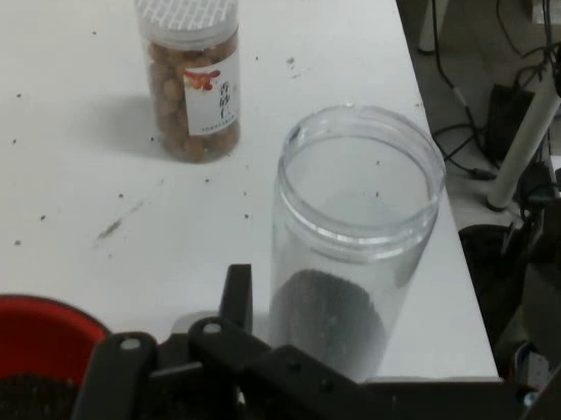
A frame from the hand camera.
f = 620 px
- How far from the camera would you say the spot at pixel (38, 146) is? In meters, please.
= 0.466
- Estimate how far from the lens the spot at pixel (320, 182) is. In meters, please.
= 0.222
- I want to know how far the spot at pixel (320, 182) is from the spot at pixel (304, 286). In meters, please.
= 0.047
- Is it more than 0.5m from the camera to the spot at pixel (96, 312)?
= no
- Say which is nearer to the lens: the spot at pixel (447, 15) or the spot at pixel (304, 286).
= spot at pixel (304, 286)
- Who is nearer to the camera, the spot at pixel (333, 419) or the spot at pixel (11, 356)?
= spot at pixel (333, 419)
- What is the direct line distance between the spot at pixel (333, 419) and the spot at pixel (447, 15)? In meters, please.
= 1.530
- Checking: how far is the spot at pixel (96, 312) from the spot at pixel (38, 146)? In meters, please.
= 0.154
